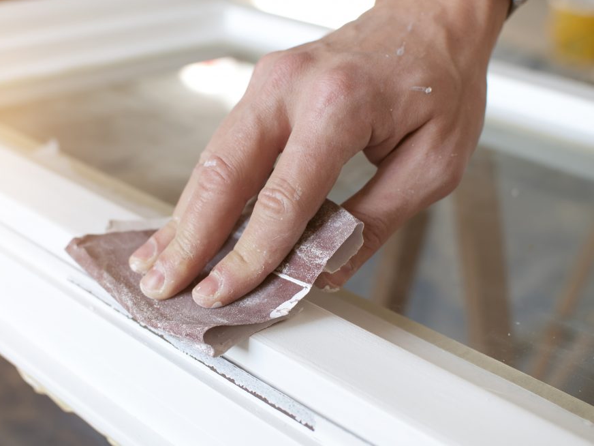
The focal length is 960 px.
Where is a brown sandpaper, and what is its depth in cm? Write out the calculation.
Pixel: (240, 313)
Opposite edges: (110, 292), (357, 250)
Span in the image = sqrt((357 - 110)^2 + (292 - 250)^2) = 251 px
Actual span ≈ 10.2 cm
Distance from the camera = focal length * actual span / span in the image = 960 * 10.2 / 251 = 39.0 cm
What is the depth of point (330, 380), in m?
0.350
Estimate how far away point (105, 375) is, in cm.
39.7
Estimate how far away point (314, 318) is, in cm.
38.3
